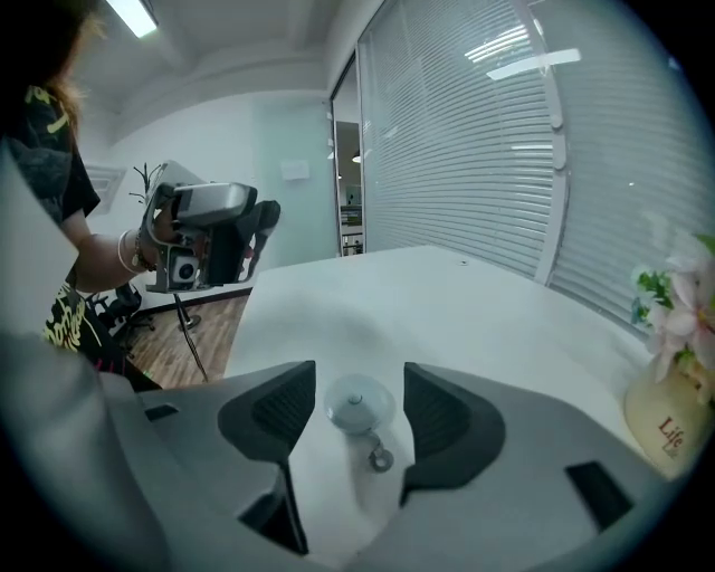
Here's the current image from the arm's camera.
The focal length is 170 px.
Of the pair pixel (x=458, y=383) and pixel (x=294, y=197), the one farther out is pixel (x=294, y=197).
The z-distance from the camera to pixel (x=400, y=249) is 0.543 metres.
Of pixel (x=429, y=346) and pixel (x=267, y=186), the more remote from the camera is pixel (x=267, y=186).
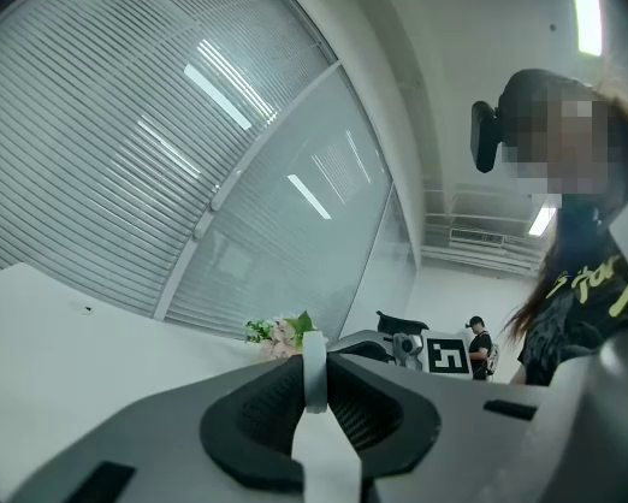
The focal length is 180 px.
Of the pair the white tape measure case at (x=313, y=373) and pixel (x=369, y=120), the one farther out is pixel (x=369, y=120).
The z-distance from the camera to pixel (x=469, y=314) is 2.355 metres.
Of pixel (x=196, y=326) and pixel (x=478, y=286), the more remote from the camera is pixel (x=478, y=286).
